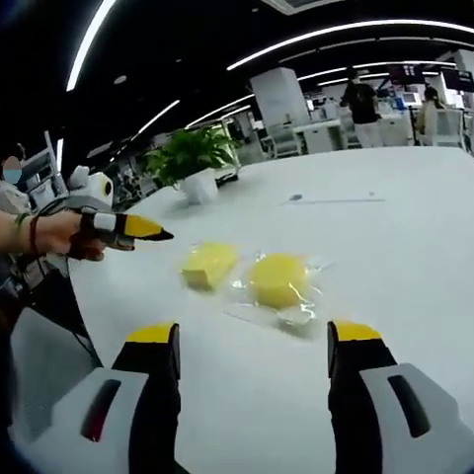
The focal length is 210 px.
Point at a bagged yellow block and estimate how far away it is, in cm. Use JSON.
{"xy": [208, 264], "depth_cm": 35.3}
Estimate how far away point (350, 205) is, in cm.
44.2
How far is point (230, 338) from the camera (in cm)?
24.9
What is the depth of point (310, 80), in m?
4.790
